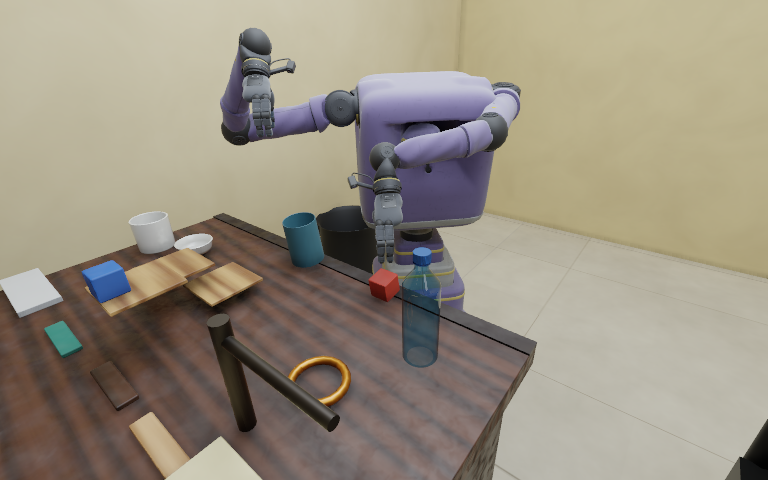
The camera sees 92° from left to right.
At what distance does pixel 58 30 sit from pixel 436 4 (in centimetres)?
217.0

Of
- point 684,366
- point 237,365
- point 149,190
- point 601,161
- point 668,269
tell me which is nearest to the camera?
point 237,365

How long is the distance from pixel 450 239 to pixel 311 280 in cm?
201.3

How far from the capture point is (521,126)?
281.3cm

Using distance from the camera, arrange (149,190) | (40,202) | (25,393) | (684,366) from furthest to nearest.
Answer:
(684,366) > (149,190) > (40,202) > (25,393)

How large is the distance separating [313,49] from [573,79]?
1.740 meters

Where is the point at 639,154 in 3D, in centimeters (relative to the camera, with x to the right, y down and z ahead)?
(165.4, -55.3, 241.3)

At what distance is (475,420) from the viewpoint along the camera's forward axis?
56.8cm

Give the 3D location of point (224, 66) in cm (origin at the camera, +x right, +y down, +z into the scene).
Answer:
(-66.2, -72.0, 154.8)

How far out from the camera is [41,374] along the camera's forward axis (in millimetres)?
677

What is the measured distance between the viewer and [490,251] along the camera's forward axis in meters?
2.639

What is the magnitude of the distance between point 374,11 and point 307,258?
1.767m

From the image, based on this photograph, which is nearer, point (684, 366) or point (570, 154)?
point (684, 366)

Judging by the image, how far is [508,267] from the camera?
8.000 feet

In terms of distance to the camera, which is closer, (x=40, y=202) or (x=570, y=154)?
(x=40, y=202)

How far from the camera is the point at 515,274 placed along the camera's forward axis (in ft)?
7.743

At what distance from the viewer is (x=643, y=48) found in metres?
2.211

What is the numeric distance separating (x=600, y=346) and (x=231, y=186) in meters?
1.887

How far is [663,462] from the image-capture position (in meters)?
1.272

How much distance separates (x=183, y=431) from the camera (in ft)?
1.853

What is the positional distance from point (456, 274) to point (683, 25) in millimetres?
1995

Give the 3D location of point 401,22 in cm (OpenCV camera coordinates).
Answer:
(10.9, -134.9, 231.3)

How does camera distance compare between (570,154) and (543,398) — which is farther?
(570,154)
